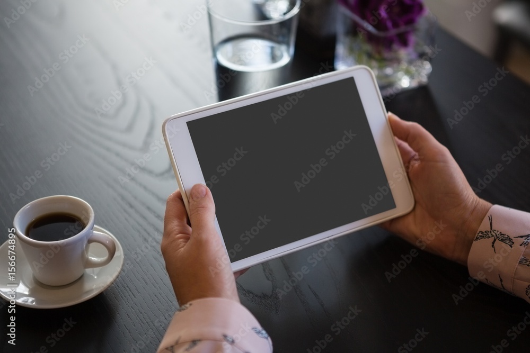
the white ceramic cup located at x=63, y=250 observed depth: 66.7 cm
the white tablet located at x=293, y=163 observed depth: 74.8 cm
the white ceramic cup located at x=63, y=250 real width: 7.7 cm
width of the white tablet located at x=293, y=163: 20.6 cm
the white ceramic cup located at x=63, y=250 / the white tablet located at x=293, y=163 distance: 22.1 cm
